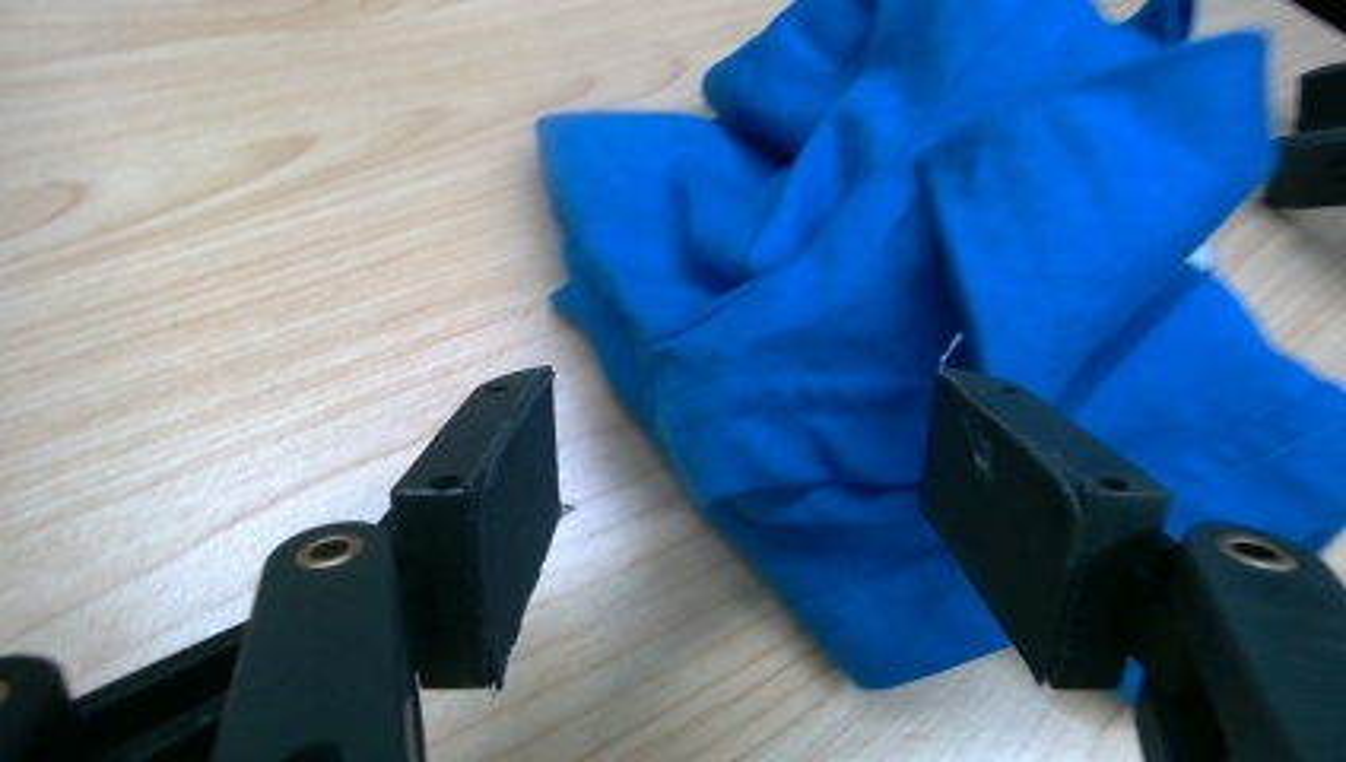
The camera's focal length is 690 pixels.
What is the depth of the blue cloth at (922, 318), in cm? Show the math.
Physical size ≈ 10.3 cm
Edges: (629, 411), (1213, 227)
Apparent size = √((1213 − 629)² + (411 − 227)²) = 612 px
Distance from the camera = focal length × physical size ÷ apparent size = 690 × 10.3 ÷ 612 = 11.6 cm
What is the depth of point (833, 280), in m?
0.12
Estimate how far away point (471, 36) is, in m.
0.21
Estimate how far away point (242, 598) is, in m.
0.12
